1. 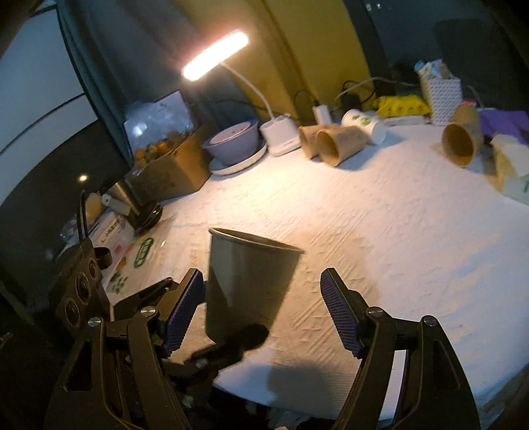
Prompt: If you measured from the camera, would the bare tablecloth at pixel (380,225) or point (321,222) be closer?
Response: The bare tablecloth at pixel (380,225) is in front.

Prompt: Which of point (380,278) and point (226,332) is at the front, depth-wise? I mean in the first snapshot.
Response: Point (226,332), I think.

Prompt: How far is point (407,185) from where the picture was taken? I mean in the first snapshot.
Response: The depth is 246 millimeters.

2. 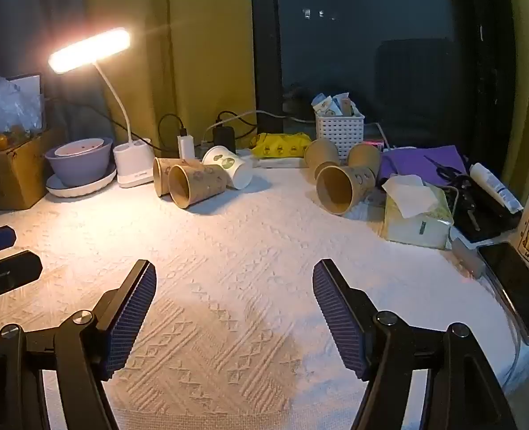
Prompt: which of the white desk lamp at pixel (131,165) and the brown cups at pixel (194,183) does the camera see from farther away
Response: The white desk lamp is deeper.

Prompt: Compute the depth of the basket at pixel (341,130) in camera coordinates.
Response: Its depth is about 531 millimeters.

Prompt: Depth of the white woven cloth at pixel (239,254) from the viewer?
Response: Somewhere near 337 millimeters.

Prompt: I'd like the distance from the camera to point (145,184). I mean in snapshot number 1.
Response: About 537 millimeters from the camera.

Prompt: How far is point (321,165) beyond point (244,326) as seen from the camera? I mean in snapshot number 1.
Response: 275 millimeters farther.

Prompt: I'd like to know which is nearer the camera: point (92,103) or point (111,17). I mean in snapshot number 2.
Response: Point (111,17) is nearer the lens.

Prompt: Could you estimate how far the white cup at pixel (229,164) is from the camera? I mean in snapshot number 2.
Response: It's roughly 488 millimeters from the lens.

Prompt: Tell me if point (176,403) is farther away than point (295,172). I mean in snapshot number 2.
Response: No

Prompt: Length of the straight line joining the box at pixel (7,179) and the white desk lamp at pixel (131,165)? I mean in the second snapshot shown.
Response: It comes to 286 millimeters.

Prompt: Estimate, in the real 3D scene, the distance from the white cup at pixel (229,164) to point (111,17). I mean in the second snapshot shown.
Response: Roughly 420 millimeters in a straight line.

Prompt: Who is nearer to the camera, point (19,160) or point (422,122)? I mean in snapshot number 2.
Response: point (19,160)

